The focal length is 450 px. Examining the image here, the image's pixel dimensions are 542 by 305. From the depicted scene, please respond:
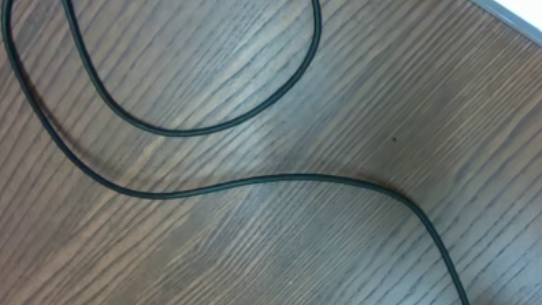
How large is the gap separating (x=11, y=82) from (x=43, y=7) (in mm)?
57

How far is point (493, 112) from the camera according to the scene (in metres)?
0.291

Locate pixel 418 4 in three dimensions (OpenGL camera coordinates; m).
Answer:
(0.096, 0.096, -0.289)

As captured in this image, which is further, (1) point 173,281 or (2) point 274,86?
(1) point 173,281

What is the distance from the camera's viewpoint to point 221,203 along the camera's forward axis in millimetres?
320

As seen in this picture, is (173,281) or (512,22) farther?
(173,281)

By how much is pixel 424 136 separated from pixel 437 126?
0.034 ft

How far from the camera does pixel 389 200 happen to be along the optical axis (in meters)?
0.306

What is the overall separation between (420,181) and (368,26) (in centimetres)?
11.0

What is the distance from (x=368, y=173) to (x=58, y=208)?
0.228 meters

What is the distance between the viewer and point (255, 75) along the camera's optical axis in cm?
30.6

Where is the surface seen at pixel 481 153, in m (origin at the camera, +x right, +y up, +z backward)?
(0.144, -0.001, -0.295)

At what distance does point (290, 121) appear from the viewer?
30.8cm

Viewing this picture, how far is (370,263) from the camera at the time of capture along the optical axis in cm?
31.3

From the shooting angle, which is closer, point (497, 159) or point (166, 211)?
point (497, 159)

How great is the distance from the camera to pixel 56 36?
1.047ft

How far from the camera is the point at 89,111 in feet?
1.059

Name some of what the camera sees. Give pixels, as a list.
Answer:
- cable (278, 178)
